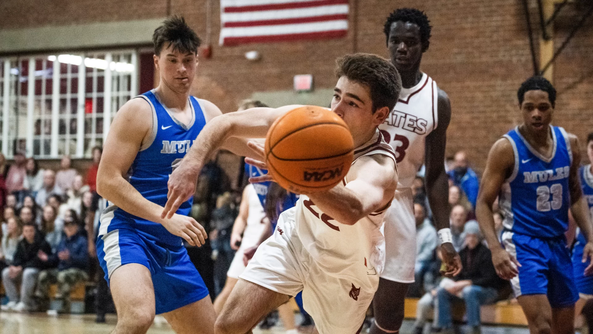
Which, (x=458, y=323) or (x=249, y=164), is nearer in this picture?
(x=249, y=164)

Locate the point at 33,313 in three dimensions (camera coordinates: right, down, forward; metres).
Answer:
(-4.04, 2.25, 9.97)

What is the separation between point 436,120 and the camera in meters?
4.11

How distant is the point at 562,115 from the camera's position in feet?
33.9

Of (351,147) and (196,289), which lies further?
(196,289)

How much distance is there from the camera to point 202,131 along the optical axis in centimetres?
288

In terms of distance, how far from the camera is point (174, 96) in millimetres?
3818

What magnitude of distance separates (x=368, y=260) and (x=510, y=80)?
831cm

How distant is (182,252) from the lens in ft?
12.2

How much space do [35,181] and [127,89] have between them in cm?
269

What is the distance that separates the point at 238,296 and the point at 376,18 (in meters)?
9.22

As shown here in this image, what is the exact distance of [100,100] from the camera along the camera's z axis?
13734 mm

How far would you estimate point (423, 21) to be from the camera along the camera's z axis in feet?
13.5

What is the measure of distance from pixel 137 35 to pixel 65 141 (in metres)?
2.88

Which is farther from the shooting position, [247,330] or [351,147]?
[247,330]

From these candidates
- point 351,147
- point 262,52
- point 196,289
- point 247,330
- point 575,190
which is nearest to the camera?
point 351,147

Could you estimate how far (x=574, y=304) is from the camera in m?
4.27

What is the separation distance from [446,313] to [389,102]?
208 inches

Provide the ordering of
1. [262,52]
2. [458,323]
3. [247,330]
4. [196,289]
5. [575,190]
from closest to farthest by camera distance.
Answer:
[247,330]
[196,289]
[575,190]
[458,323]
[262,52]

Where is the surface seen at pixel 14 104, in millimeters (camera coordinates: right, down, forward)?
(-6279, -1381, 14469)

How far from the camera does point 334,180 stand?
2.38m

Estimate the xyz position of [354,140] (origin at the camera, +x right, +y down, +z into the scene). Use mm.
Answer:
(266, -122, 2975)

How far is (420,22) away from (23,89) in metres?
12.5
